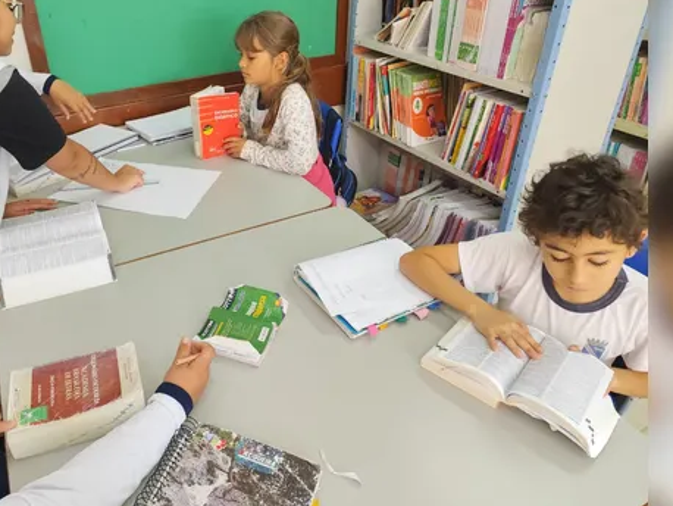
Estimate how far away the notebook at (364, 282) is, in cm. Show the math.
Endpoints: (305, 290), (411, 247)
Actual size: about 21.1 cm
Size in pixels = sqrt((411 - 305)^2 + (290 - 247)^2) = 114 px
Focal length: about 600 px
Distance from the camera = focal length * actual size / size in pixels = 600 * 21.1 / 114 = 111.1 cm
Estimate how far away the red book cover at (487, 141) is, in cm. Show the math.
Endpoints: (506, 106), (477, 177)
Actual size: about 24.4 cm
Size in pixels = sqrt((506 - 477)^2 + (177 - 106)^2) = 77 px
Distance from the camera = focal length * actual size / size in pixels = 600 * 24.4 / 77 = 190.1 cm
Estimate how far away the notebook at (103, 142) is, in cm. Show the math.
Endpoints: (68, 136), (139, 139)
Actual size: about 21.9 cm
Size in pixels = sqrt((139 - 68)^2 + (139 - 136)^2) = 71 px
Distance from the camera = focal length * actual size / size in pixels = 600 * 21.9 / 71 = 185.1 cm
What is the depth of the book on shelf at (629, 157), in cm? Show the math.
Endpoints: (607, 150), (647, 164)
Actual size: about 12.7 cm
Size in pixels = sqrt((647 - 607)^2 + (164 - 150)^2) = 42 px
Distance from the camera = focal length * actual size / size in pixels = 600 * 12.7 / 42 = 181.4 cm
